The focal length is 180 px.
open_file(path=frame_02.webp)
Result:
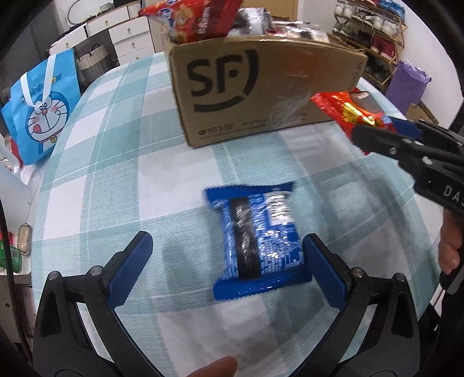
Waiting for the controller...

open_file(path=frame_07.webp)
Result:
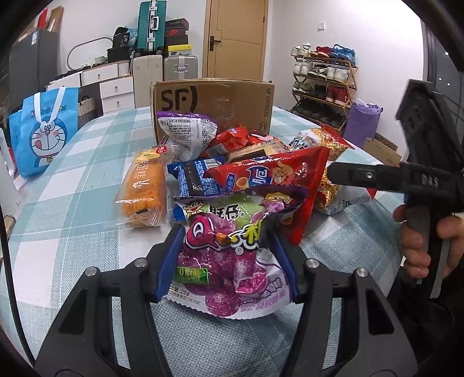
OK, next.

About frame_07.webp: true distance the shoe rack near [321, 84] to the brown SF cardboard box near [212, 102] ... 221 centimeters.
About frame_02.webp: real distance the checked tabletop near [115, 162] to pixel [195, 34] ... 19 centimeters.
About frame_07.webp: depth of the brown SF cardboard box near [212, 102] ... 30 centimeters.
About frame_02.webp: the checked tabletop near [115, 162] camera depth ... 21 centimeters.
